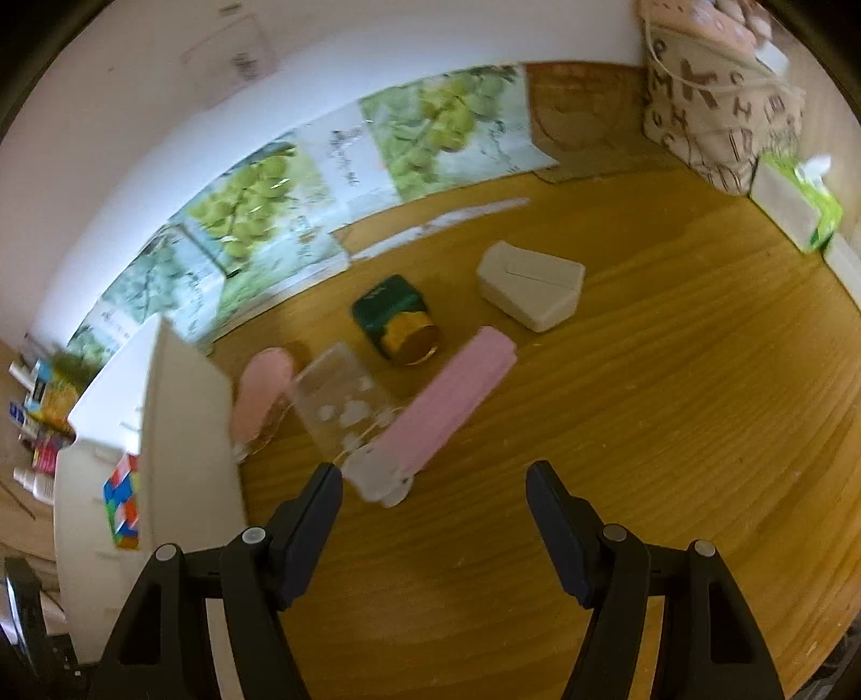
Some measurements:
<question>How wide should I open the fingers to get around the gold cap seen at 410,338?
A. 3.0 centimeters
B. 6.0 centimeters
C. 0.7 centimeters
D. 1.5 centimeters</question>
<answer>A</answer>
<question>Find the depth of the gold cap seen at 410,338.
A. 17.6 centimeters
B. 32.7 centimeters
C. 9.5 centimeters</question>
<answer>A</answer>
